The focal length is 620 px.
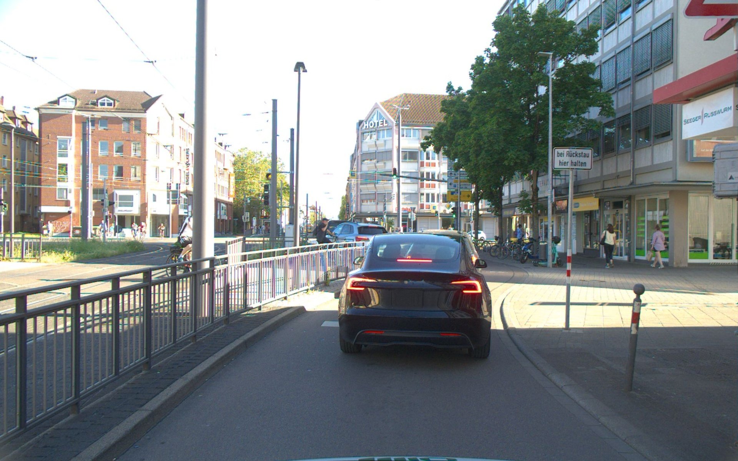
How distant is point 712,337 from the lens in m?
8.58

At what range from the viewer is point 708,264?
1008 inches

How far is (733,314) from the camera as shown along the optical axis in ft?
36.7

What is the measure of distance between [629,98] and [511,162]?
7315 millimetres

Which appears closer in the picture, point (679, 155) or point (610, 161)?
point (679, 155)

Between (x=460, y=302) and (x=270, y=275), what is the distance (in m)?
4.56

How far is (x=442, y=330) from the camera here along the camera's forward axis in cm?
677

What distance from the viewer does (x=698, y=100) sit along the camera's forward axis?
9.01m

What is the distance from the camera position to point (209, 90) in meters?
9.69

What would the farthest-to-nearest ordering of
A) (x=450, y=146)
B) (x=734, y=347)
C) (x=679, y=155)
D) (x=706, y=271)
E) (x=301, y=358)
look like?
(x=450, y=146), (x=679, y=155), (x=706, y=271), (x=734, y=347), (x=301, y=358)

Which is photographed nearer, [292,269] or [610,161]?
[292,269]

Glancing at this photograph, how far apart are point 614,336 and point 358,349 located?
150 inches

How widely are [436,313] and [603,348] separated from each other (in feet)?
8.37

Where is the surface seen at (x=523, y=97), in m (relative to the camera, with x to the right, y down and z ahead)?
(6.80, -5.66, 28.39)

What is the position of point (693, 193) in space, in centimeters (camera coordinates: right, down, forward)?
(1321, -131, 2571)

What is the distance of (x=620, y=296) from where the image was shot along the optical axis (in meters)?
14.3

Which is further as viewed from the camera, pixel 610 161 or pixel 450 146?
pixel 450 146

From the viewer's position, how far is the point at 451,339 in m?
6.86

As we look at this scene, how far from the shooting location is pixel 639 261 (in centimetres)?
2874

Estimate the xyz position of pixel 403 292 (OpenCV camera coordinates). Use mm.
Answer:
(315, 702, 6891)

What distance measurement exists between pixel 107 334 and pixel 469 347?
4.34 meters

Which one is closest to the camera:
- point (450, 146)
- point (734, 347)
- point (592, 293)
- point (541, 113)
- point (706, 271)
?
point (734, 347)

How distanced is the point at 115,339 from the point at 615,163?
99.3 feet
